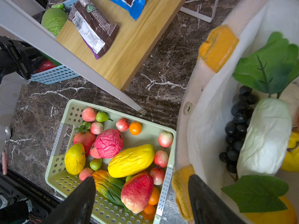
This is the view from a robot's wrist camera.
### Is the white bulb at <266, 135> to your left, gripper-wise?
no

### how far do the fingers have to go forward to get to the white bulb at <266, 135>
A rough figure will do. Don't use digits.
three inches

